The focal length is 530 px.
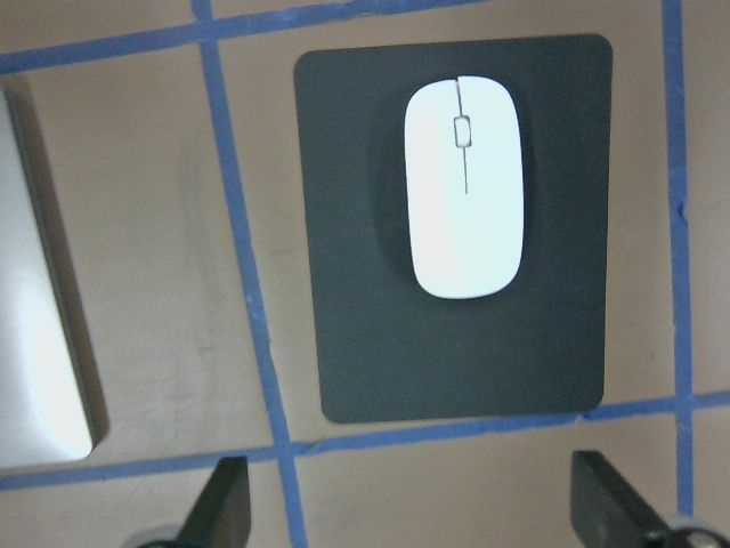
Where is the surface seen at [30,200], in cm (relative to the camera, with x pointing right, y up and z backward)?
(-18.3, 4.0, -28.7)

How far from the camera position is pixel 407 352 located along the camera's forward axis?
1.007ft

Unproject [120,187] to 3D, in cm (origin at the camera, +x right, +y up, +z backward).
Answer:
(-13.6, 4.7, -29.1)

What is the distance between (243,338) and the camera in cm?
30.7

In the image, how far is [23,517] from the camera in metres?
0.330

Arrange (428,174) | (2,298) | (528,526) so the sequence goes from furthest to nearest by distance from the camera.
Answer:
(528,526) > (2,298) > (428,174)

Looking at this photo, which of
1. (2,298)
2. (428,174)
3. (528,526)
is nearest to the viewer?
(428,174)

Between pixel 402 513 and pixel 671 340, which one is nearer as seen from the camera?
pixel 671 340

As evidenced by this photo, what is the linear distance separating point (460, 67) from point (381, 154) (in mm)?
60

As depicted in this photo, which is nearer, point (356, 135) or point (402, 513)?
point (356, 135)

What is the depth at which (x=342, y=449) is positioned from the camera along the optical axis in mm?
319

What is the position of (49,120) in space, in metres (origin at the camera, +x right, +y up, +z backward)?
(-0.171, 0.083, -0.284)

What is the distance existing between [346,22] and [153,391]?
234mm

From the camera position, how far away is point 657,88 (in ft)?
0.915

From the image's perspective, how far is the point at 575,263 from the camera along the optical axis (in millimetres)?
296

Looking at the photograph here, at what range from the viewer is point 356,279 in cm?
29.9

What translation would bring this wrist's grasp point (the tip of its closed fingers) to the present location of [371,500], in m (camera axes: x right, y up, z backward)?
(-0.009, -0.082, -0.166)

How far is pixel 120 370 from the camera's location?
311mm

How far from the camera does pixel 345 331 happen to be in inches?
12.01

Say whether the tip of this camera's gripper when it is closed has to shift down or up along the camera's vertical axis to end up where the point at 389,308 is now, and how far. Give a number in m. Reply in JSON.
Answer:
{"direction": "up", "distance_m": 0.038}

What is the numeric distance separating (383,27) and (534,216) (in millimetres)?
128

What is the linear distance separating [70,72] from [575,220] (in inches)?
11.14

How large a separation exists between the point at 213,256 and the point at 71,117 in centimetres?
10.5

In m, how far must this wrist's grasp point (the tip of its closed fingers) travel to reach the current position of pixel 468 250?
0.144

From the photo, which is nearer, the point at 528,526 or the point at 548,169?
the point at 548,169

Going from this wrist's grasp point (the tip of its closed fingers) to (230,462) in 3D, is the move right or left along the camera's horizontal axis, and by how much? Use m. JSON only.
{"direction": "left", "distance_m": 0.048}

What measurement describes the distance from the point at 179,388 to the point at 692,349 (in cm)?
30.0
